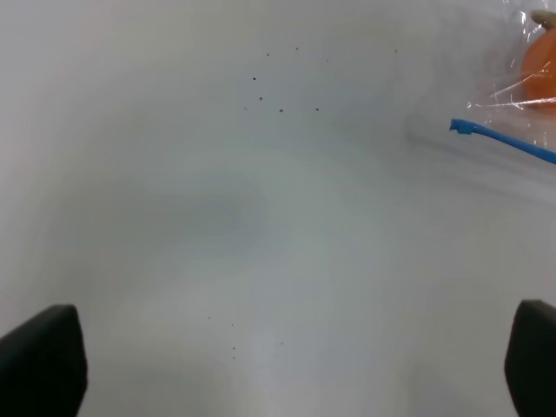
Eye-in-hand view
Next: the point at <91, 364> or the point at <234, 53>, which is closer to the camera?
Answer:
the point at <91, 364>
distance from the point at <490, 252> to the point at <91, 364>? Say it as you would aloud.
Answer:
thirteen inches
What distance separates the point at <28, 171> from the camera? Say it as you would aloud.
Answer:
eighteen inches
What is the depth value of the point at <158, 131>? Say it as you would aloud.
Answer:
nineteen inches
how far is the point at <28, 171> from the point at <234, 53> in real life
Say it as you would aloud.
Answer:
nine inches
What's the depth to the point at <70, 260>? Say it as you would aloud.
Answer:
seventeen inches
